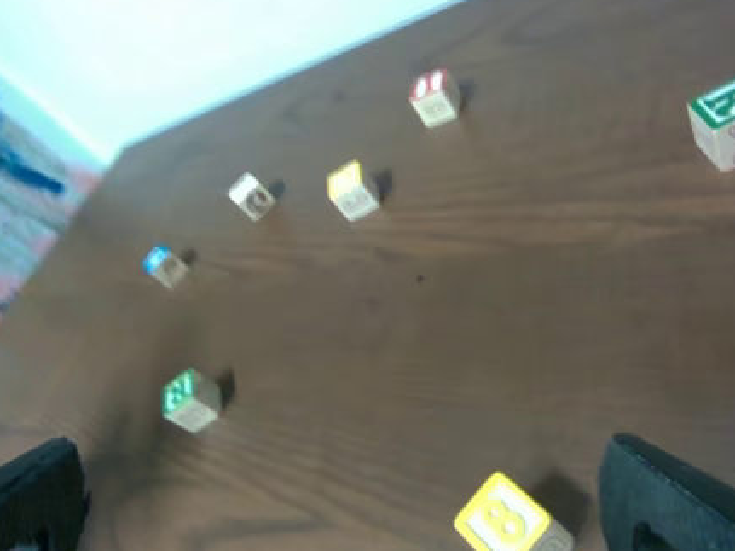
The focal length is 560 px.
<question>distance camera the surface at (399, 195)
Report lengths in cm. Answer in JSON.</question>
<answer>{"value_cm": 44.0}</answer>
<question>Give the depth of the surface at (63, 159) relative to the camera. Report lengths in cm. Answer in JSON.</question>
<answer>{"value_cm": 118.6}</answer>
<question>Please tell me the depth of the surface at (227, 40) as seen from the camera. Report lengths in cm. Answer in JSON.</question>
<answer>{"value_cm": 79.9}</answer>
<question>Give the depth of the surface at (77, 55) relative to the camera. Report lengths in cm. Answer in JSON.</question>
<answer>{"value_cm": 96.1}</answer>
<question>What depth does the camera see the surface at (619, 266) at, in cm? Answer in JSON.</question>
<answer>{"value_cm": 29.5}</answer>
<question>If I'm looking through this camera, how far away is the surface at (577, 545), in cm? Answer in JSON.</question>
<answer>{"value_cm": 22.9}</answer>
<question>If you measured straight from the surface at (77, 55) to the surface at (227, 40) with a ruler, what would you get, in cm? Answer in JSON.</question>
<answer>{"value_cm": 35.9}</answer>
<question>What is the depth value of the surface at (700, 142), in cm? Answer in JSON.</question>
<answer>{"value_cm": 30.8}</answer>
